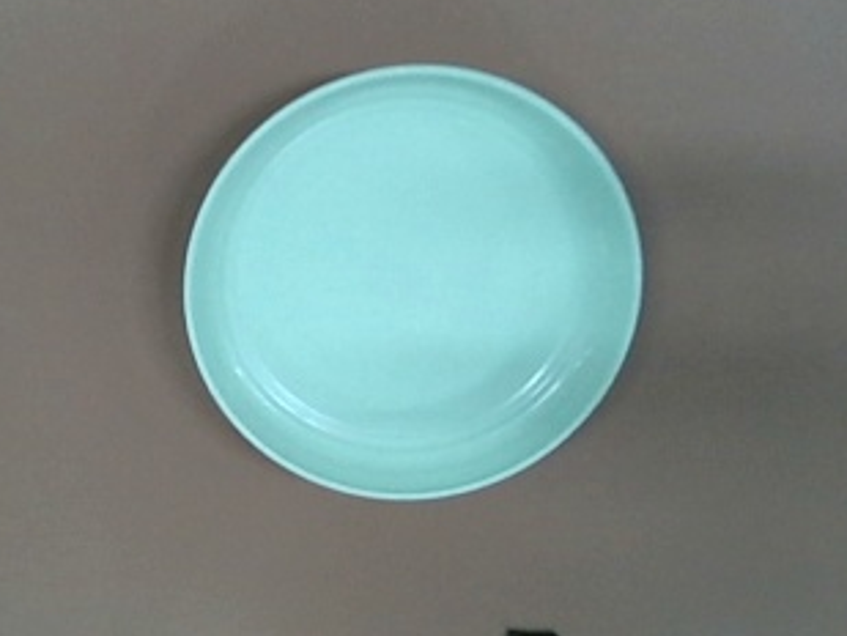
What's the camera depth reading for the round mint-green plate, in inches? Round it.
Close to 19 inches.
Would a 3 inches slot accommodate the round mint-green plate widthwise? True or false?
False
